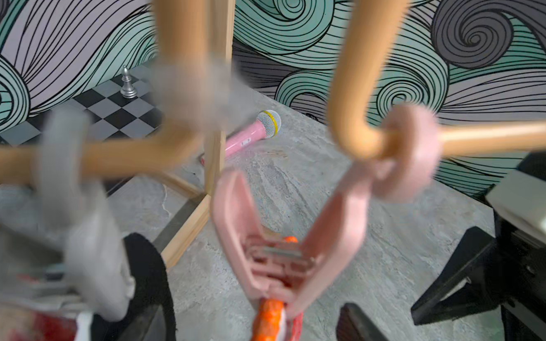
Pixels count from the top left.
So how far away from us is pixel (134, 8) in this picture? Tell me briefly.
Along the camera's viewing axis, pixel (134, 8) is 50.0 cm out.
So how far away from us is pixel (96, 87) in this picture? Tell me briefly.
Along the camera's viewing axis, pixel (96, 87) is 48.9 cm out.
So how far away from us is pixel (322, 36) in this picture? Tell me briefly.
Along the camera's viewing axis, pixel (322, 36) is 59.5 cm out.
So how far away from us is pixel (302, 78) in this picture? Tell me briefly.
Along the camera's viewing axis, pixel (302, 78) is 66.8 cm out.
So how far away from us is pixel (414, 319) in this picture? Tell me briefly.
Along the camera's viewing axis, pixel (414, 319) is 22.9 cm out.
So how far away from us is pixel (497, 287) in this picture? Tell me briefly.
Along the camera's viewing axis, pixel (497, 287) is 23.4 cm out.
